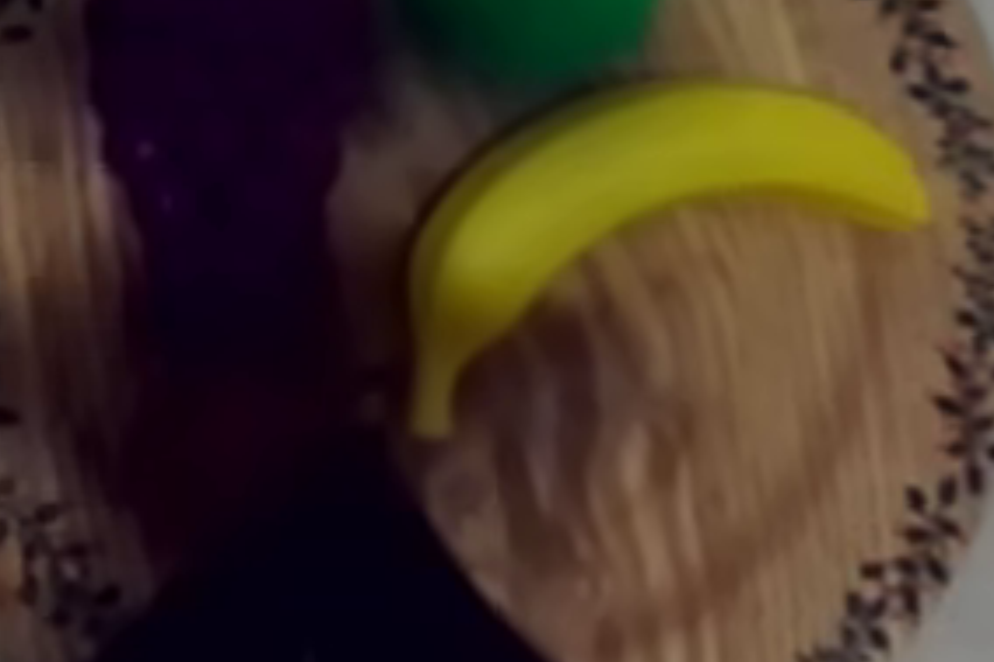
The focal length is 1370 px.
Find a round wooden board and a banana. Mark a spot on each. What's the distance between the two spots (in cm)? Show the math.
Round wooden board: pixel (708, 481), depth: about 33.0 cm
Banana: pixel (659, 141), depth: about 30.7 cm
Difference in the image plane: about 8.8 cm
Depth difference = 33.0 - 30.7 = 2.3 cm
Total distance = sqrt(difference in the image plane^2 + depth difference^2) = sqrt(8.8^2 + 2.3^2) = 9.1 cm
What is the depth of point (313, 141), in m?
0.288
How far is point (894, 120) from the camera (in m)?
0.343
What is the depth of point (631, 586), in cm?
32.3
